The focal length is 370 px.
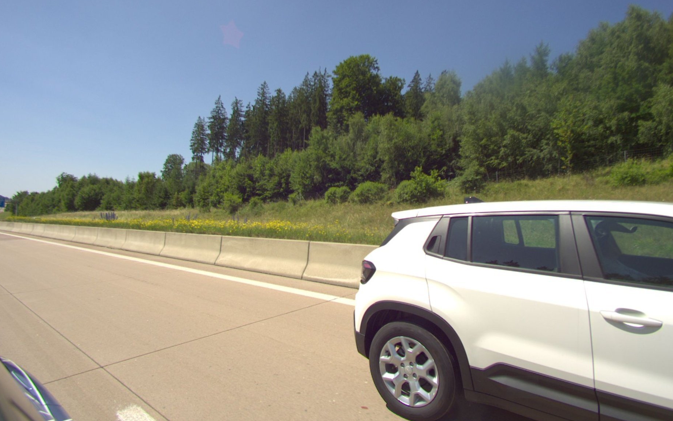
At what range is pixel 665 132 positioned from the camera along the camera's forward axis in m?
33.2

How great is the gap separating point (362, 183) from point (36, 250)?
37942 mm

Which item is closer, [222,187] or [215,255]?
[215,255]

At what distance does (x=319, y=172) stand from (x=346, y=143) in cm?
583

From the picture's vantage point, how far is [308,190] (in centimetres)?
5101

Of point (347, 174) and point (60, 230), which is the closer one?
point (60, 230)

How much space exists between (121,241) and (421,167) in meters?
36.3

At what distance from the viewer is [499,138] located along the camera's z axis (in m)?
37.8

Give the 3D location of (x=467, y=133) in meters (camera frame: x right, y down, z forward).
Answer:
(13.81, -7.88, 38.93)

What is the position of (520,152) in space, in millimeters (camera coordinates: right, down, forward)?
(17637, -5392, 35553)

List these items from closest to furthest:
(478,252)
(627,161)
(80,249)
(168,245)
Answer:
(478,252) < (168,245) < (80,249) < (627,161)

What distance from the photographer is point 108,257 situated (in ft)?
40.1

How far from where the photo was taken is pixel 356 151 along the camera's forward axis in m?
51.8

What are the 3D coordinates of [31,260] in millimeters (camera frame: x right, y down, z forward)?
(-10002, 1587, 11682)

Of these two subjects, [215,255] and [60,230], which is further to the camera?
[60,230]

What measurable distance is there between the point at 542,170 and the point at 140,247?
35.1 meters

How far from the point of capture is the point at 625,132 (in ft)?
115

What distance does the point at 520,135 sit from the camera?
35582 millimetres

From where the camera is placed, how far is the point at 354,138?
52984mm

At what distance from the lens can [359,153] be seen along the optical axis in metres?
51.2

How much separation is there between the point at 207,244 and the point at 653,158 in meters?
40.4

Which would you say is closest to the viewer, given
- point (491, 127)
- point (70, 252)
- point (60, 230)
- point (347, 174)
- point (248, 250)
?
point (248, 250)

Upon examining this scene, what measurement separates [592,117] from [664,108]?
16.1 ft
